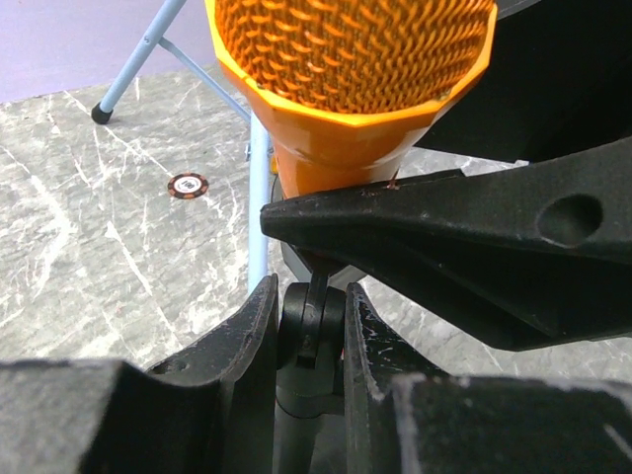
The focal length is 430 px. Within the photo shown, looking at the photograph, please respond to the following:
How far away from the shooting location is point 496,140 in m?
0.12

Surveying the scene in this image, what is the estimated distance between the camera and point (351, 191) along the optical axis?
0.317 ft

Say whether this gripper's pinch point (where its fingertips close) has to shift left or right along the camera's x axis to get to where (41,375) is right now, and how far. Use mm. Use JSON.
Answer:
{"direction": "left", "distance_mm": 22}

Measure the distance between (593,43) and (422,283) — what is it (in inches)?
2.70

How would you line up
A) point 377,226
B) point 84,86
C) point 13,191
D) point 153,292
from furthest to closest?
1. point 84,86
2. point 13,191
3. point 153,292
4. point 377,226

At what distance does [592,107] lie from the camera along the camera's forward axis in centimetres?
10.8

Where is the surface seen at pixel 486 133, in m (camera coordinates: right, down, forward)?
(0.050, -0.030, 0.123)

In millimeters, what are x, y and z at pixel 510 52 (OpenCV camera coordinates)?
(45, -43, 97)

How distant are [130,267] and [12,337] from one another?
3.71 inches

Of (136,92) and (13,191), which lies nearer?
(13,191)

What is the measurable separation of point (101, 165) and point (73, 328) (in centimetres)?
20.6

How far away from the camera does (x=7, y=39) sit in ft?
1.65

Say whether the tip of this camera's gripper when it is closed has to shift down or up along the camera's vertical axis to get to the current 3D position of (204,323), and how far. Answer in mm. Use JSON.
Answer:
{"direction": "down", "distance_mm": 48}

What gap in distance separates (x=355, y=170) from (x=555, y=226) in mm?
38

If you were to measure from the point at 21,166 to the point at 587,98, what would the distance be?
1.674 ft

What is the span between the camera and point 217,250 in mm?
389

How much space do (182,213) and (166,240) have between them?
0.04 metres

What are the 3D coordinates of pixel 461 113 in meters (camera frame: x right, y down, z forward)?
(0.041, -0.035, 0.118)

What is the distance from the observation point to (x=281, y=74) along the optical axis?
0.06 metres

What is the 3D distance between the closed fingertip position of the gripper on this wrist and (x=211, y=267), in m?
0.24

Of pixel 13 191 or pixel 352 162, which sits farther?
pixel 13 191

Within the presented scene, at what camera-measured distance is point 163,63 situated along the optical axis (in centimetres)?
62.0

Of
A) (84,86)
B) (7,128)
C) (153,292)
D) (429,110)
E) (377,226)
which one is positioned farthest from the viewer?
(84,86)

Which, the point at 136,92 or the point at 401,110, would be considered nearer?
the point at 401,110

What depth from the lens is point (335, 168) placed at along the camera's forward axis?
3.32 inches

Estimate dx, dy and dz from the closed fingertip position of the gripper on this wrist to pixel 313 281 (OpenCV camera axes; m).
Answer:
(-0.001, -0.005, -0.020)

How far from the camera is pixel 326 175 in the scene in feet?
0.29
